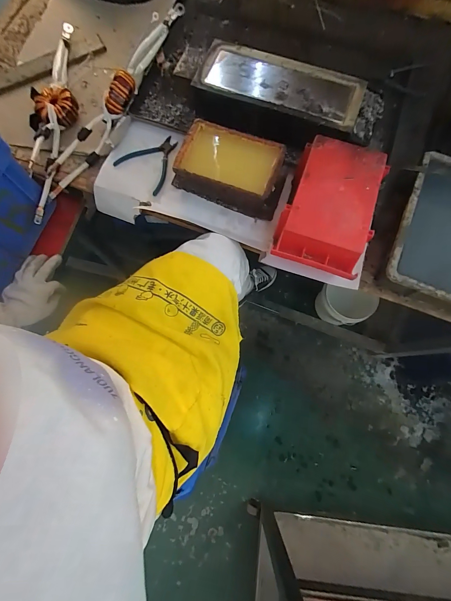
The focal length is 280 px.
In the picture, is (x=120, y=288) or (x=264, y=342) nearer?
(x=120, y=288)

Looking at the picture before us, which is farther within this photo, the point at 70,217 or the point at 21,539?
the point at 70,217

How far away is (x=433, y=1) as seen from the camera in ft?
2.50

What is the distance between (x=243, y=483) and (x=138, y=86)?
4.665 feet

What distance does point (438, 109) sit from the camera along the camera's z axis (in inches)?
25.04

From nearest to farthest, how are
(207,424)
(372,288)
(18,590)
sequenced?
1. (18,590)
2. (207,424)
3. (372,288)

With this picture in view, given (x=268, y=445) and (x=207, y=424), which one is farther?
(x=268, y=445)

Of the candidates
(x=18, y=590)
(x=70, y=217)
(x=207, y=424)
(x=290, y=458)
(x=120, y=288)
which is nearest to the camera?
(x=18, y=590)

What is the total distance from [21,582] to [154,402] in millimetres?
265

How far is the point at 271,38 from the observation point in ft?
2.45

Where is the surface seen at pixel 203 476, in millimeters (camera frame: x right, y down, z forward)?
(-97, 764, 1215)

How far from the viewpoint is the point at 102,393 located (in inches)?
11.25

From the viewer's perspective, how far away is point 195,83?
598 mm

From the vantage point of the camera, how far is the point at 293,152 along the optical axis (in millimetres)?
652

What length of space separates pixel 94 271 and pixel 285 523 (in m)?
1.23

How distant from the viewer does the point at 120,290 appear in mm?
518

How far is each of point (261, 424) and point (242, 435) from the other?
9.9 centimetres

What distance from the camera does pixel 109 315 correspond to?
481 mm

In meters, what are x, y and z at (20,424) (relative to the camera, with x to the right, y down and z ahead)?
(-0.141, 0.085, 0.193)

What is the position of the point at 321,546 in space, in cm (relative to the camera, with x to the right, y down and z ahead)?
(35.5, 91.1, 103.7)

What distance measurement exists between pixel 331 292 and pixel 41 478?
117.7 centimetres

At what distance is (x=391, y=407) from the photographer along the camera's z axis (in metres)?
1.28

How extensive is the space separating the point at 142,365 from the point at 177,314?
11.1cm
